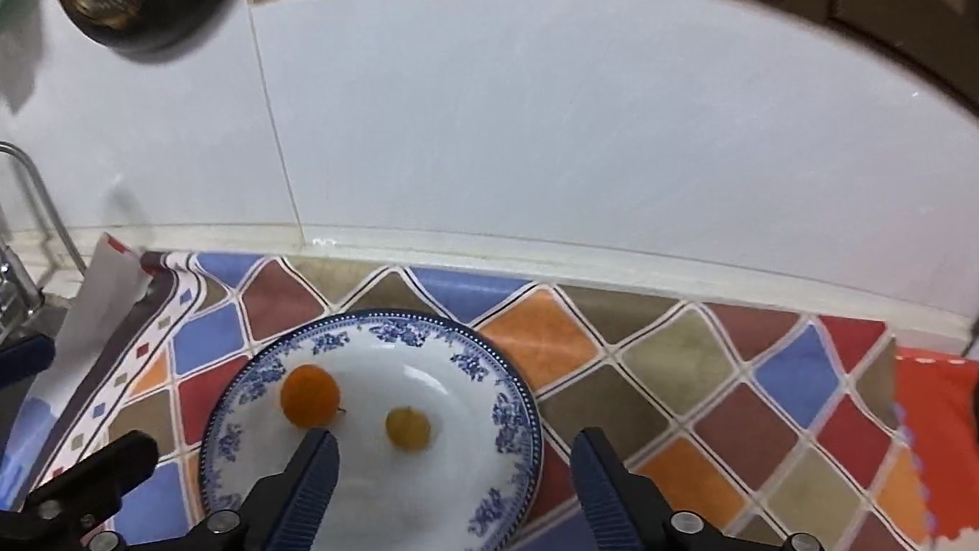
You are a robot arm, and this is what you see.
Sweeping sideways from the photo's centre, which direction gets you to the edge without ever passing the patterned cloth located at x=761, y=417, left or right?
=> Left
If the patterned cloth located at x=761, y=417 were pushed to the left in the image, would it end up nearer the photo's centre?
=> Yes
